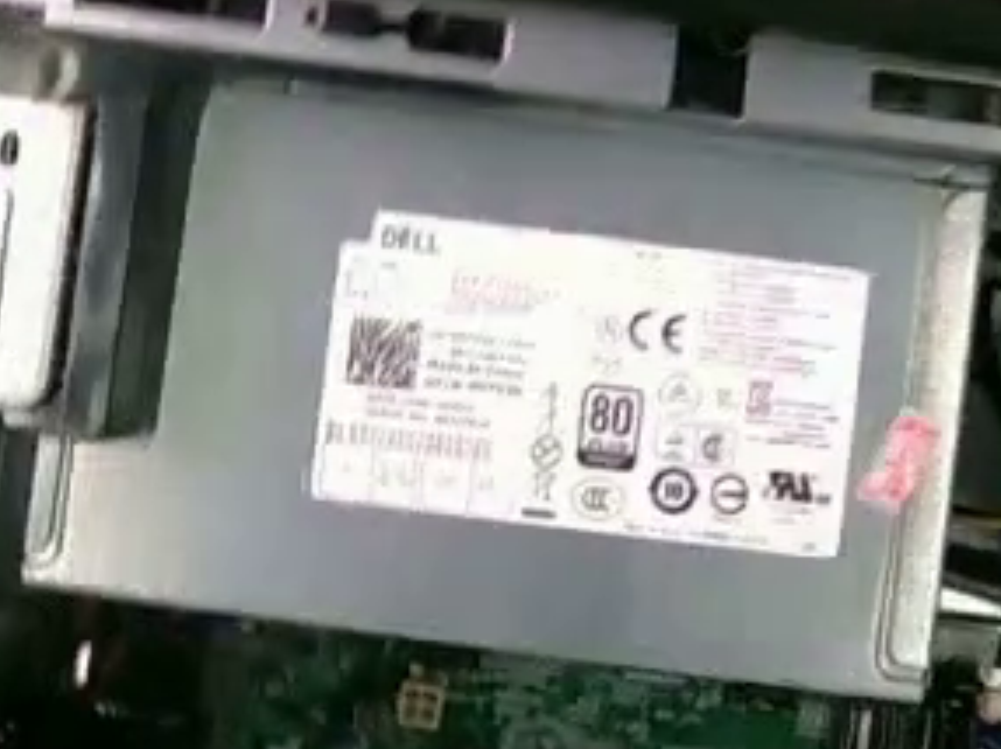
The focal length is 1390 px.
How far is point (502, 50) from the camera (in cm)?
19.5
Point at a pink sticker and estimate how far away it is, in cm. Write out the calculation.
Pixel: (908, 453)
Edges: (880, 502), (923, 421)
Size in the image = √((923 - 880)² + (502 - 421)²) = 92 px
Actual size ≈ 1.3 cm
Distance = focal length · actual size / size in the image = 1390 · 1.3 / 92 = 19.6 cm
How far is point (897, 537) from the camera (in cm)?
20.3
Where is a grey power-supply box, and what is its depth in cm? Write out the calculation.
Pixel: (565, 383)
Edges: (168, 329), (952, 430)
Size in the image = √((952 - 168)² + (430 - 329)²) = 790 px
Actual size ≈ 11.6 cm
Distance = focal length · actual size / size in the image = 1390 · 11.6 / 790 = 20.4 cm
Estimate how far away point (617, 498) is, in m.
0.203
